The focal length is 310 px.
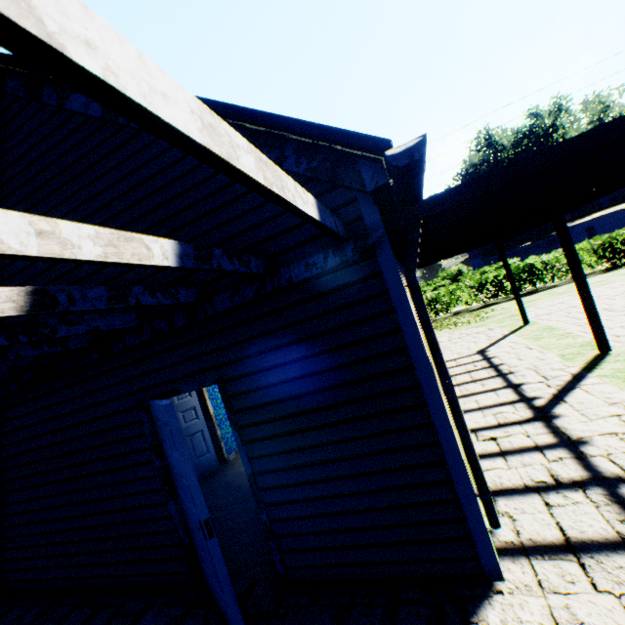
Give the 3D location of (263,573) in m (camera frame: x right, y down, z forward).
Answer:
(-0.55, 2.90, 3.47)

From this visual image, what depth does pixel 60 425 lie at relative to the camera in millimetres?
4098

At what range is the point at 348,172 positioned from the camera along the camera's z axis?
2.26 meters

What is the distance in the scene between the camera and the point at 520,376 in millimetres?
6523

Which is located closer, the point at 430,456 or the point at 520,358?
the point at 430,456

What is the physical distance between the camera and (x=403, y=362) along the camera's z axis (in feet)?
8.71

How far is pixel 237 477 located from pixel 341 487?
409 centimetres

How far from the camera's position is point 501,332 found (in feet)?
35.5

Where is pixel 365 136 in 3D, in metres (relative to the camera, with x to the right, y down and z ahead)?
(0.36, -1.20, 2.12)

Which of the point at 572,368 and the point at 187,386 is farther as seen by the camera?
the point at 572,368

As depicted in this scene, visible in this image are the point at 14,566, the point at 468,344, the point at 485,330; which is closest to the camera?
the point at 14,566

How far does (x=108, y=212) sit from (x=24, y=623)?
5.30m

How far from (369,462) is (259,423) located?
113 centimetres

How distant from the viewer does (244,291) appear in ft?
9.89

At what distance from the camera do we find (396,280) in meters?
2.60

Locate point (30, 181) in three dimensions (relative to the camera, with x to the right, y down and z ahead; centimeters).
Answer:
(-351, -163, 389)

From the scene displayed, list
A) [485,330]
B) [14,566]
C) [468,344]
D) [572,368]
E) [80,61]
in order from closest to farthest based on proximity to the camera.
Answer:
[80,61] → [14,566] → [572,368] → [468,344] → [485,330]

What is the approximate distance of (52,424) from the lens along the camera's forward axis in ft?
13.6

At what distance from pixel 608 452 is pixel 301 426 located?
3.55 m

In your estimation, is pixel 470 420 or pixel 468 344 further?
pixel 468 344

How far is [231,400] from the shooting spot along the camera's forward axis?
323 cm

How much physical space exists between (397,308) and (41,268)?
14.4 feet

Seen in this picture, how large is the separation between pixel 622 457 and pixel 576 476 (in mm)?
570
